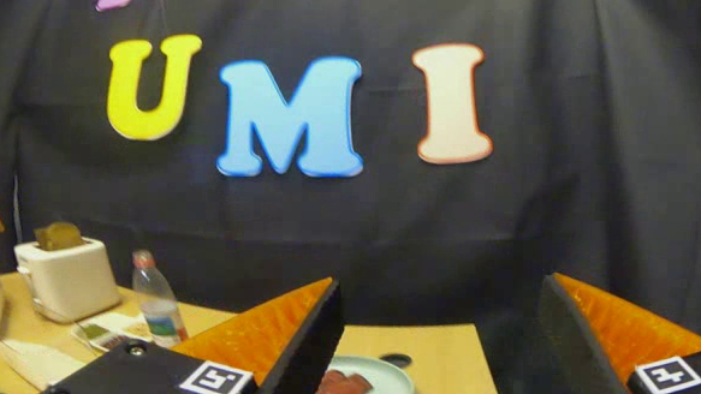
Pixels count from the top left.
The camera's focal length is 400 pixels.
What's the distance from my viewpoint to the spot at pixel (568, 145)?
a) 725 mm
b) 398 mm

a

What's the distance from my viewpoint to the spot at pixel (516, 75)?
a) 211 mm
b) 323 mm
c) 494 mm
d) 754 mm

d

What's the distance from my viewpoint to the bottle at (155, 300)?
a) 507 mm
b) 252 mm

a

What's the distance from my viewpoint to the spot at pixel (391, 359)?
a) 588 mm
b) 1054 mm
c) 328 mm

a

